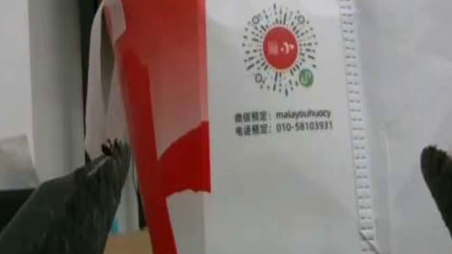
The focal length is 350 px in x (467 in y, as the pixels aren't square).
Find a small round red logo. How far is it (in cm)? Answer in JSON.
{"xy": [280, 45], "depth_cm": 21.0}
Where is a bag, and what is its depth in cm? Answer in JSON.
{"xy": [306, 42], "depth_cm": 21.2}
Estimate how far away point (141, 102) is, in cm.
24.7
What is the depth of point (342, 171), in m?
0.201
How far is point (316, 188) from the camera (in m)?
0.199
